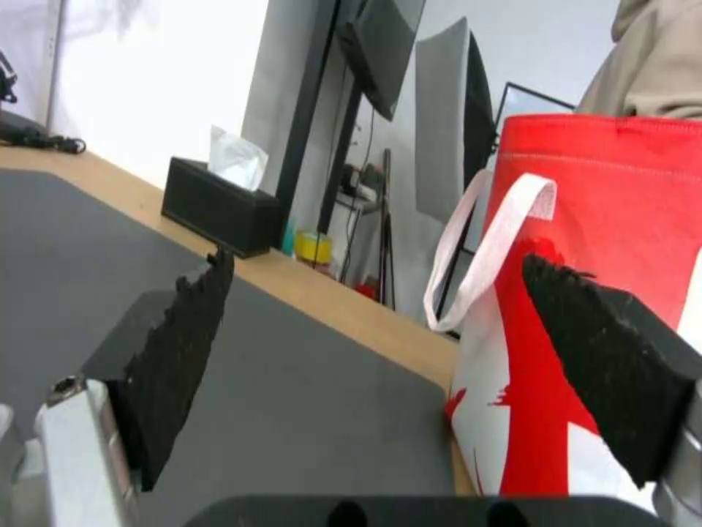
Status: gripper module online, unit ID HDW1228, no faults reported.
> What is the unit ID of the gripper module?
The gripper module's unit ID is HDW1228.
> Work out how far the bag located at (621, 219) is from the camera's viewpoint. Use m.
The camera is 0.224 meters from the bag located at (621, 219).
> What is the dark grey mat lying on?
The dark grey mat is lying on a light wooden tabletop.
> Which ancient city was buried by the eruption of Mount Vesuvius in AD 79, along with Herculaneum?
Pompeii was buried along with Herculaneum by the eruption of Mount Vesuvius in AD 79.
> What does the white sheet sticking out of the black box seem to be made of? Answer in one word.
Paper
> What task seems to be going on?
Grasping or handling a bag
